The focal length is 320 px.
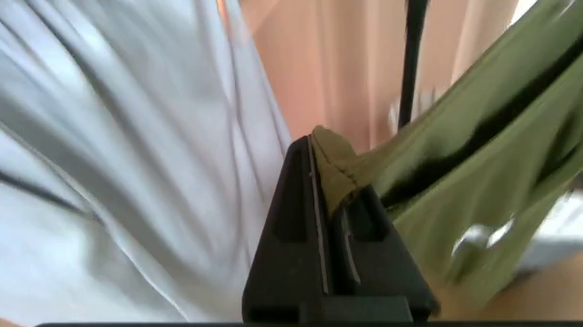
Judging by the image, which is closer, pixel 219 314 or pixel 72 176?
pixel 72 176

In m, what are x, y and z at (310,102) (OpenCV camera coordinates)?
(0.049, -0.157, 0.812)

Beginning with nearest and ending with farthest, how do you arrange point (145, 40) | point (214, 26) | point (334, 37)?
point (145, 40)
point (214, 26)
point (334, 37)

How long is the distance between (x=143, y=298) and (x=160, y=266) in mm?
30

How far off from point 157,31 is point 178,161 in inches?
5.15

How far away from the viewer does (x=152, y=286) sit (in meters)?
0.279

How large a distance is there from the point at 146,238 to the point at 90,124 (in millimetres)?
113

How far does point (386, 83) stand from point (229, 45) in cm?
57.9

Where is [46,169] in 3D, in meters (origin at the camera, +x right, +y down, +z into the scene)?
(-0.147, 0.004, 0.189)

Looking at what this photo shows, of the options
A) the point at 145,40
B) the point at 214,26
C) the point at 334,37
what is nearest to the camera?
the point at 145,40

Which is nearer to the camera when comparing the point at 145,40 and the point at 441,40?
the point at 145,40

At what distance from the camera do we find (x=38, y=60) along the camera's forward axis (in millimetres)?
194

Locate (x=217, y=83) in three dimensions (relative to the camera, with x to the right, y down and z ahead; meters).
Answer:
(-0.095, -0.102, 0.401)

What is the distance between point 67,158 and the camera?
21.6 centimetres

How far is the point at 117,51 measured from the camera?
0.252 meters

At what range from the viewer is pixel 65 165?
0.697 ft

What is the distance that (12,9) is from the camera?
181 millimetres

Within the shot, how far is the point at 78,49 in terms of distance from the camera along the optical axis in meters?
0.219

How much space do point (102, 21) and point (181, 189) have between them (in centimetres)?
17.5

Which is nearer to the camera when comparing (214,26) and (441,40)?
(214,26)

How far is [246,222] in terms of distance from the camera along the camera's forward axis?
0.528 m

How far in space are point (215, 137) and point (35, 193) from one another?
9.11 inches

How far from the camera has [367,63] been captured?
2.665ft
